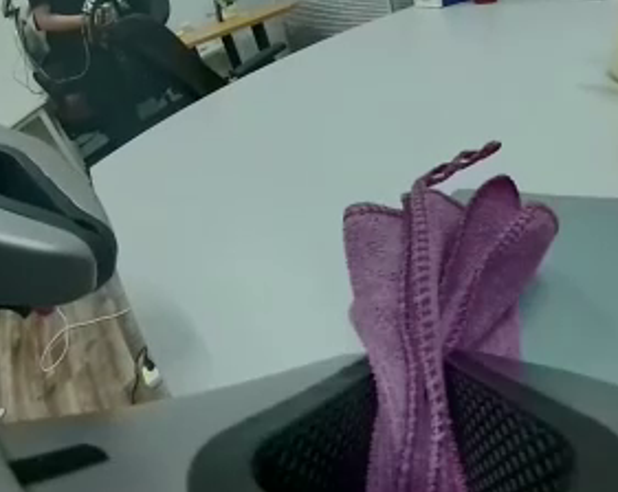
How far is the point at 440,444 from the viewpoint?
0.083 meters

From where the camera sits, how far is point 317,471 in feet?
0.252

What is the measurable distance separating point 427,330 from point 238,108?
1.472ft

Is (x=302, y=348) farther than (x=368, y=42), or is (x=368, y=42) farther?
(x=368, y=42)

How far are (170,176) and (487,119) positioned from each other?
0.335 metres

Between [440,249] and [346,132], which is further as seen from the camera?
[346,132]

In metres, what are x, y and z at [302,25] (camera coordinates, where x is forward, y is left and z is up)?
(2.107, 0.129, 1.548)

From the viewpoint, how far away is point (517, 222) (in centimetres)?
10.1

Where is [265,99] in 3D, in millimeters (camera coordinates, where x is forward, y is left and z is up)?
(450, 69, 200)

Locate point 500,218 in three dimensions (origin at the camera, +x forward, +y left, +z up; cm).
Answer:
(10.2, -6.6, 0.8)

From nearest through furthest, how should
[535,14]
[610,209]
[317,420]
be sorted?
[317,420] → [610,209] → [535,14]

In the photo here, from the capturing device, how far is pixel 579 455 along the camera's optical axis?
0.042 meters

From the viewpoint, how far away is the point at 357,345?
159 millimetres

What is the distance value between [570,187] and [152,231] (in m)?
0.335

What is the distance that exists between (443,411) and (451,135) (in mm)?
229

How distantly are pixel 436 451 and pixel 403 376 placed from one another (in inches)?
0.92

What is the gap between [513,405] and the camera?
0.203 ft

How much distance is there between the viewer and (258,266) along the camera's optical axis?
22.2cm

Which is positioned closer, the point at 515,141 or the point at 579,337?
the point at 579,337

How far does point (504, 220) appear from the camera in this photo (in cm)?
10.2

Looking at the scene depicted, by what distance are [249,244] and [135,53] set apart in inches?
23.79

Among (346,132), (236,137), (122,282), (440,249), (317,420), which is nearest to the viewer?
(317,420)

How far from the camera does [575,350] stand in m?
0.103
